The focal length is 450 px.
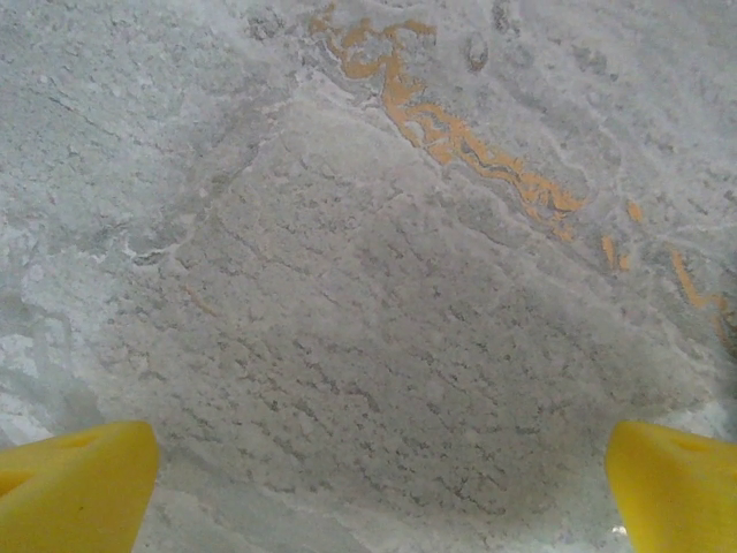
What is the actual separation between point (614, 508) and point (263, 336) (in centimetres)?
8.8

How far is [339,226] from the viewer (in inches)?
4.02

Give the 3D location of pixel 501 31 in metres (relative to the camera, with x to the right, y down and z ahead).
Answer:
(0.027, -0.052, 0.096)

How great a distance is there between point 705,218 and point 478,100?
0.054m

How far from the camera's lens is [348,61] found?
100 millimetres

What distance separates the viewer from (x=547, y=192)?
0.317 ft

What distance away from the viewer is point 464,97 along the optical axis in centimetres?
9.7

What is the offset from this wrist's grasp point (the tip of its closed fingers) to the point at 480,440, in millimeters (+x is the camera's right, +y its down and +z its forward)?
(23, 2, 9)

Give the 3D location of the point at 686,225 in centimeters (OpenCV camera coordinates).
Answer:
(6.6, -1.1, 9.4)

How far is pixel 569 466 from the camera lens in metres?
0.100

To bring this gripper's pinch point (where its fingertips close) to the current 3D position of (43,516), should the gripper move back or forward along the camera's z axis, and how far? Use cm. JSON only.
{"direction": "back", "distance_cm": 2.9}

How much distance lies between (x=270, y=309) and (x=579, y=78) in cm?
8.4

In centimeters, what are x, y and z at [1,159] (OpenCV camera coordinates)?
(-9.2, -2.9, 11.1)

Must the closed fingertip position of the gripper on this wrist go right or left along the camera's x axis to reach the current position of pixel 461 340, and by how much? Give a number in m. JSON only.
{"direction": "right", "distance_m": 0.018}

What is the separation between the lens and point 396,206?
10.1 centimetres

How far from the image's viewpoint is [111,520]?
80 millimetres

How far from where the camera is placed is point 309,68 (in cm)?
10.1

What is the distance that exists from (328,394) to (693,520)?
71 millimetres

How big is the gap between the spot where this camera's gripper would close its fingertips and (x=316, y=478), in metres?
0.024

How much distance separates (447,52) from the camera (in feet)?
0.319
